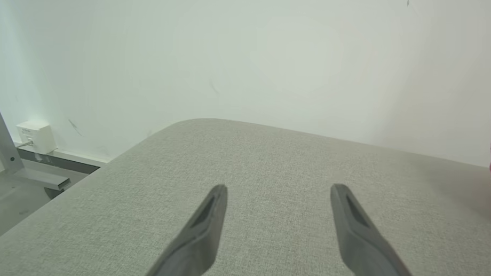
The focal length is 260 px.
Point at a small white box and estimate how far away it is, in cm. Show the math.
Position in the image: (34, 129)
Edge pixels: (31, 121), (42, 153)
Size in pixels = √((42 − 31)² + (153 − 121)²) = 34 px
Physical size ≈ 10.3 cm
Distance from the camera = focal length × physical size ÷ size in pixels = 260 × 10.3 ÷ 34 = 78.8 cm
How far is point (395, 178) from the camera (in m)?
0.351
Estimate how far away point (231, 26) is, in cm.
56.2
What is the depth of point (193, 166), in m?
0.344
